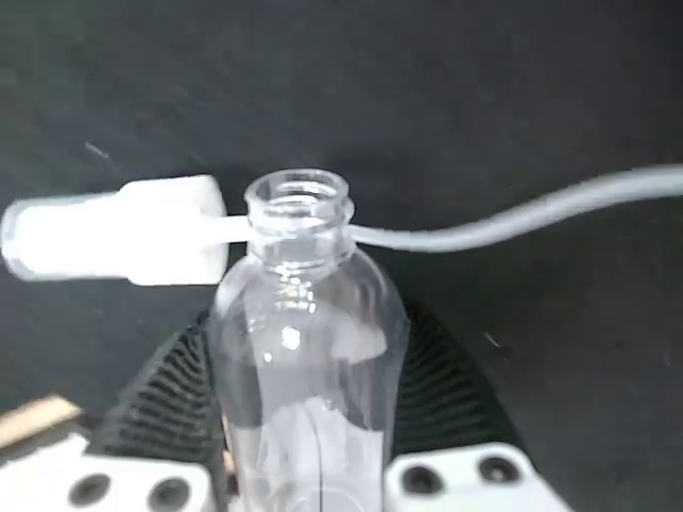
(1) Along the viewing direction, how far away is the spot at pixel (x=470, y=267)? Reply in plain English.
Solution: Relative to the camera, the spot at pixel (x=470, y=267) sits at a depth of 126 millimeters.
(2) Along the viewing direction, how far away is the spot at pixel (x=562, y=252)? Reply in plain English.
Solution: Relative to the camera, the spot at pixel (x=562, y=252) sits at a depth of 121 millimeters.
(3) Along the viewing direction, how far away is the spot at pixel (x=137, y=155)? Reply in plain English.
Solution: Relative to the camera, the spot at pixel (x=137, y=155) sits at a depth of 112 millimeters.
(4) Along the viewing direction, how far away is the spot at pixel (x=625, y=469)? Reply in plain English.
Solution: Relative to the camera, the spot at pixel (x=625, y=469) sits at a depth of 157 millimeters.
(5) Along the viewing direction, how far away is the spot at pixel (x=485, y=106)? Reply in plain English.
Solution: Relative to the camera, the spot at pixel (x=485, y=106) sits at a depth of 102 millimeters.
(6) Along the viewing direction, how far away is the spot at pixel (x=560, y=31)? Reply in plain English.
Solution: Relative to the camera, the spot at pixel (x=560, y=31) sits at a depth of 94 millimeters.
